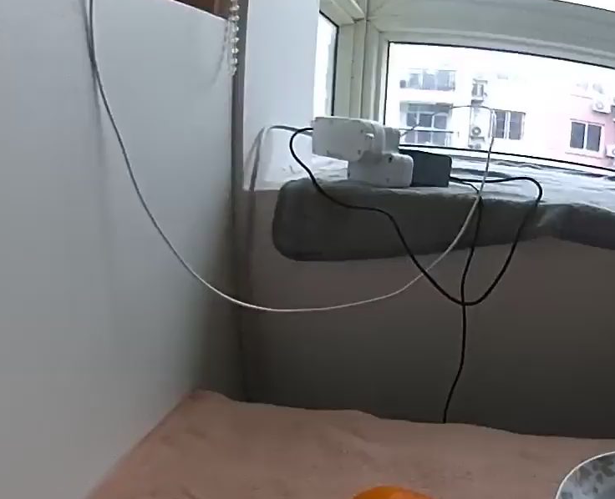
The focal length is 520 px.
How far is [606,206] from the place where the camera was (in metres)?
0.514

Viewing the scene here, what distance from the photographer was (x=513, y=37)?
1.130m

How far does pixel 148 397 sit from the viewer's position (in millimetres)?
436

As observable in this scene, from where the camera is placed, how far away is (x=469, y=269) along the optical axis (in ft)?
1.750

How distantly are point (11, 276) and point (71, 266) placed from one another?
0.196 ft

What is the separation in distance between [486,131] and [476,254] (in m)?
0.844

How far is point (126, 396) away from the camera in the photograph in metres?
0.402

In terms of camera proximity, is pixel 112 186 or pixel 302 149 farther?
pixel 302 149

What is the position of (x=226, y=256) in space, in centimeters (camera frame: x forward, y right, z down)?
(60.1, -9.4, 0.6)

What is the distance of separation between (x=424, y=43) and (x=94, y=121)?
1.067 m

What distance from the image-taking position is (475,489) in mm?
342

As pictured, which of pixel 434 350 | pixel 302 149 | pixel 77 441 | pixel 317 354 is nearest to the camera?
pixel 77 441

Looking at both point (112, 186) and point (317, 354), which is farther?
point (317, 354)

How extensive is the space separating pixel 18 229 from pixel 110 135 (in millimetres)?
115

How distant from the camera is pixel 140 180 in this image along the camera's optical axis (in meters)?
0.419

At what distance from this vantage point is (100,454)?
1.182 ft

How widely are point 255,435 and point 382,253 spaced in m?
0.242

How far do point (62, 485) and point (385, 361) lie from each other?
1.263 ft

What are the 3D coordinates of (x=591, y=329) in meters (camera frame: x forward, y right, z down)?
(0.503, 0.312, 0.079)

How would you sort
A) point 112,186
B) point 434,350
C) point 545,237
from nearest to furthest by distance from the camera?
point 112,186 < point 545,237 < point 434,350

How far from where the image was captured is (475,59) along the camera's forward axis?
1.219m

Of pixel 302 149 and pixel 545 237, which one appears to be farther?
pixel 302 149

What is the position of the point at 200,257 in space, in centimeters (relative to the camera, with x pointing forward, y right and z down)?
(53.8, -11.3, 0.5)
